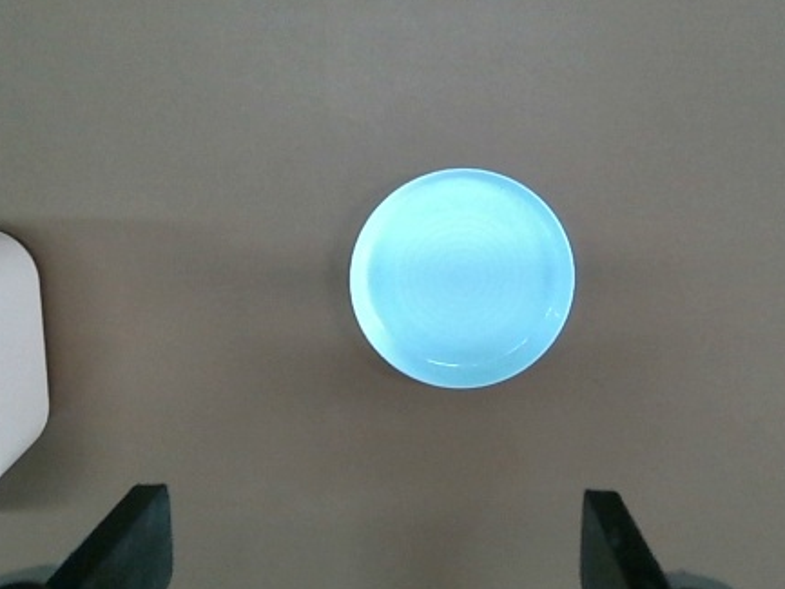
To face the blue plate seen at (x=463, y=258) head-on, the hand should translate 44 millimetres to the right and 4 millimetres up.
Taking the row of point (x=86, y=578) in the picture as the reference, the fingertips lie above it.
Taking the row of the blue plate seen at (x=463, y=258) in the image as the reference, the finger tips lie below it.
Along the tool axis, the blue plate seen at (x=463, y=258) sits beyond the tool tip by 426 millimetres.
